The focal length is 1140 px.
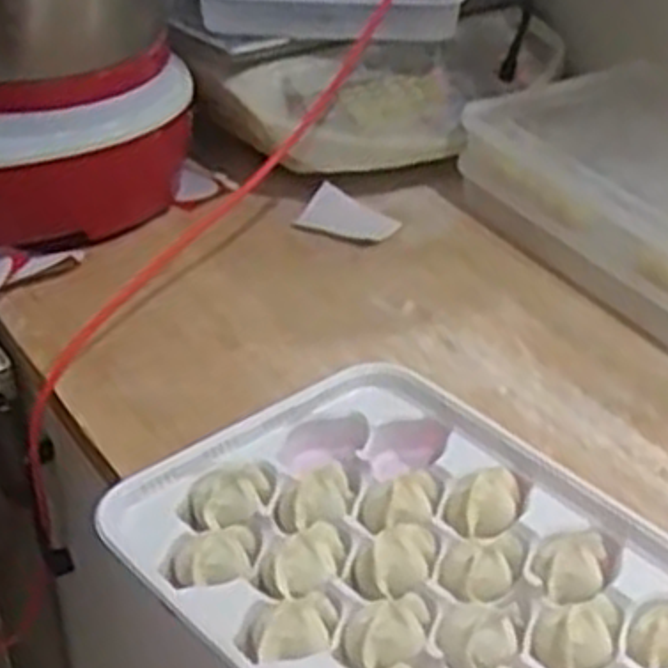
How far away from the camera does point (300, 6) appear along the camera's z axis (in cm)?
91.7

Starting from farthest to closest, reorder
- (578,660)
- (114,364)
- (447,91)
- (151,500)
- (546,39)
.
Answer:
(546,39) → (447,91) → (114,364) → (151,500) → (578,660)

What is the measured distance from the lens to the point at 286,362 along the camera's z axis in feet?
2.507

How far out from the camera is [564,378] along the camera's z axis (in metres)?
0.756

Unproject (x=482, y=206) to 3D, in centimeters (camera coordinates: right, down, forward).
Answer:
(12.1, -10.3, 94.0)

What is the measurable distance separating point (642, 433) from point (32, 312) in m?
0.440

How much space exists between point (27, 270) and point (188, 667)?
0.555 m

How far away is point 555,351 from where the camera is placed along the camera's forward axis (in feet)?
2.553

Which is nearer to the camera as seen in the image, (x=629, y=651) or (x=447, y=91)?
(x=629, y=651)

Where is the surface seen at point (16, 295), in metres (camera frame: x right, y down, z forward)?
(-0.228, -0.027, 0.833)

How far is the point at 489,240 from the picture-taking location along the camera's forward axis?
0.920 metres

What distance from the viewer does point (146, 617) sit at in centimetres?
119.4

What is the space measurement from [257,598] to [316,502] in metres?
0.073

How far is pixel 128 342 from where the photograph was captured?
781 millimetres

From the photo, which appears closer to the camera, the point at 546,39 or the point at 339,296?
the point at 339,296

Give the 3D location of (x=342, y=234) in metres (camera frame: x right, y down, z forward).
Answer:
(0.007, -0.077, 0.907)

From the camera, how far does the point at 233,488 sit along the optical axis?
2.013 ft

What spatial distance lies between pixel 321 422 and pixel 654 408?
217 mm

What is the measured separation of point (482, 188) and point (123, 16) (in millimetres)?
308

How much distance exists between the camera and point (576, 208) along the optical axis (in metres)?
0.846

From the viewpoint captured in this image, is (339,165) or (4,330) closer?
(4,330)

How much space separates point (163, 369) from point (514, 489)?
257 mm

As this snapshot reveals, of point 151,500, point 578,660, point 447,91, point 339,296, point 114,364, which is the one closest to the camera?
point 578,660
